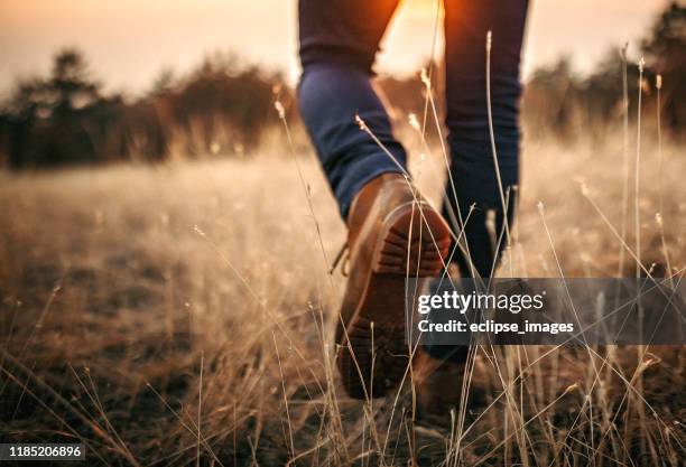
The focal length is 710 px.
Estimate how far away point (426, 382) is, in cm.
102.9
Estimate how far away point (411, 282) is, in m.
0.917
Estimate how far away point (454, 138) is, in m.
1.036
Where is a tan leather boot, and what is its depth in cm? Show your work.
Pixel: (381, 281)
Opposite edges: (361, 398), (404, 178)
Size in the image = sqrt((404 - 361)^2 + (398 - 178)^2) = 224 px
Physical size: about 29.0 cm
Depth = focal length * physical size / size in the image = 710 * 29.0 / 224 = 91.9 cm
